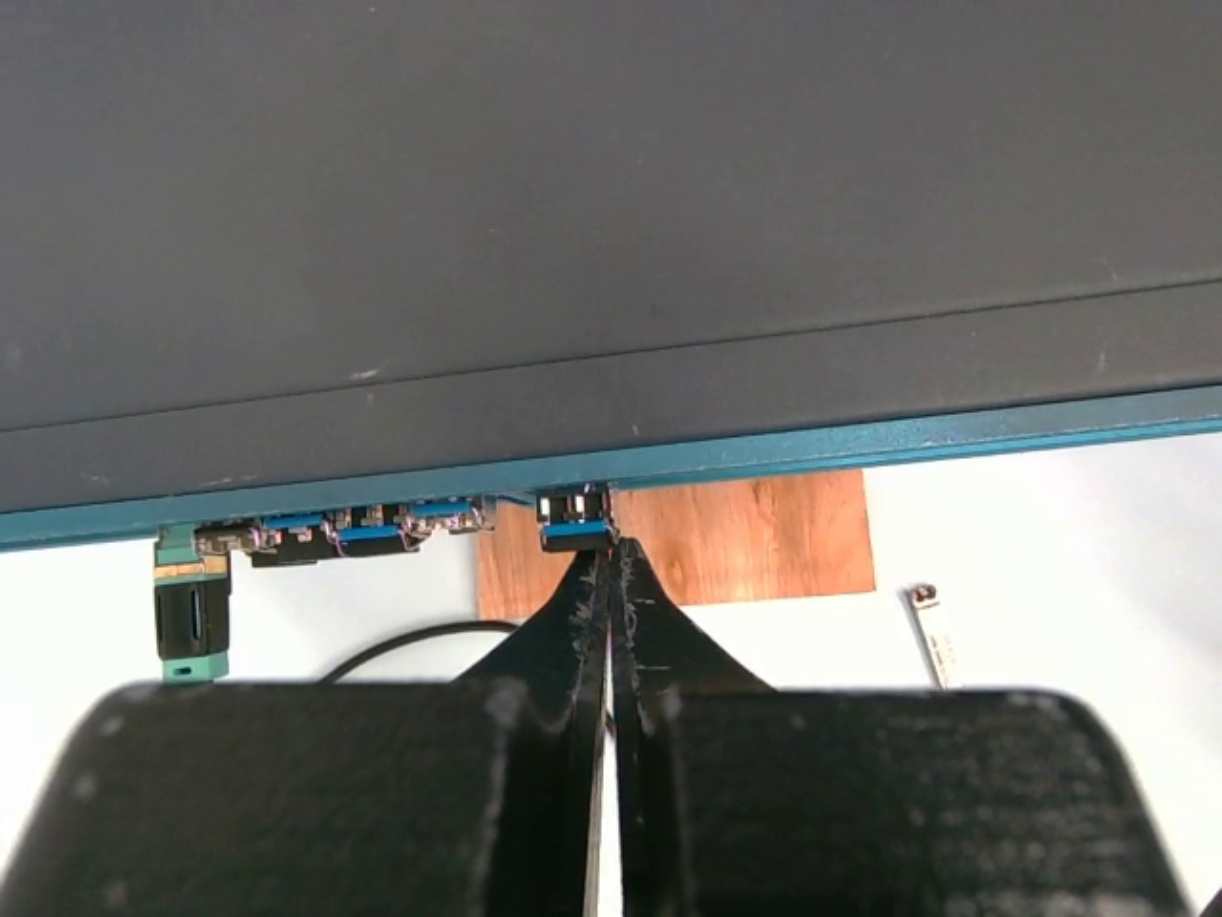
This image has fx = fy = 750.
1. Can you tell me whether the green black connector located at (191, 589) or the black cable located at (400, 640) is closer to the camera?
the green black connector
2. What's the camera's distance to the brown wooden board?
41.5 cm
